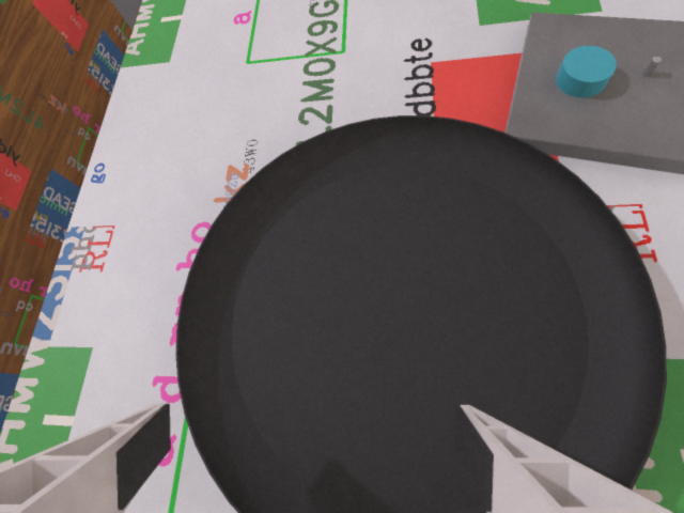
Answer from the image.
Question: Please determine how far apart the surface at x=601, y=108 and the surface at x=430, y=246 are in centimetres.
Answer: around 12.9 centimetres

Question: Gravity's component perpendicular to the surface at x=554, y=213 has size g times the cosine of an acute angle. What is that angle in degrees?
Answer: around 26 degrees

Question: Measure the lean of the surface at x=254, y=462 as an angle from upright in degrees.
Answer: around 63 degrees

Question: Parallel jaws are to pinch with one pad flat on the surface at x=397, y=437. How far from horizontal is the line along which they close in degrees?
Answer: around 90 degrees

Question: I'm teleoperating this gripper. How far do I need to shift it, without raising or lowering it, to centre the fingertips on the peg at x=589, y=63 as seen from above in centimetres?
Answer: around 24.2 centimetres

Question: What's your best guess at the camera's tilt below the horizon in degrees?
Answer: around 67 degrees

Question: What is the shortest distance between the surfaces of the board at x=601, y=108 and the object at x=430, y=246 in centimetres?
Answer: around 1.4 centimetres

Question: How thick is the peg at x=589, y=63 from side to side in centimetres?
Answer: around 2.7 centimetres

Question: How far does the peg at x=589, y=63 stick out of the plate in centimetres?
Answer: around 1.2 centimetres

